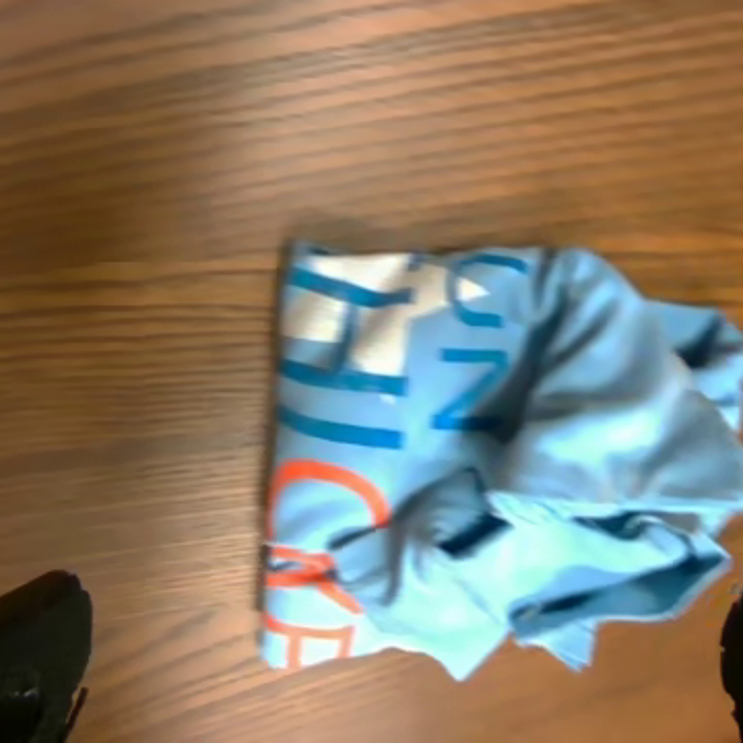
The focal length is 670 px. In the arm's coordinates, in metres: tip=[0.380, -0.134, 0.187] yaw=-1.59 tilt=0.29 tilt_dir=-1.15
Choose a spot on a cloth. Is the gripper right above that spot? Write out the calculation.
Cloth: pixel (517, 473)
Spot straight below the gripper: (290, 316)
Error right in the image ≈ 0.078 m
Error up in the image ≈ -0.054 m
Image right, in the arm's axes = (cos(yaw), sin(yaw)) = (cos(-1.59), sin(-1.59)) = (-0.019, -1.000)
Image up, in the arm's axes = (-sin(yaw), cos(yaw)) = (1.000, -0.019)
Move = error right * image right + error up * image up = 0.078 * (-0.019, -1.000) + (-0.054) * (1.000, -0.019) = (-0.055, -0.077) m
Target = tip + move = (0.380, -0.134) + (-0.055, -0.077) = (0.325, -0.211) m
Distance to move = sqrt((-0.055)^2 + (-0.077)^2) = 0.095 m
Lined up (within 0.02 m)? 0.095 >= 0.02, so no
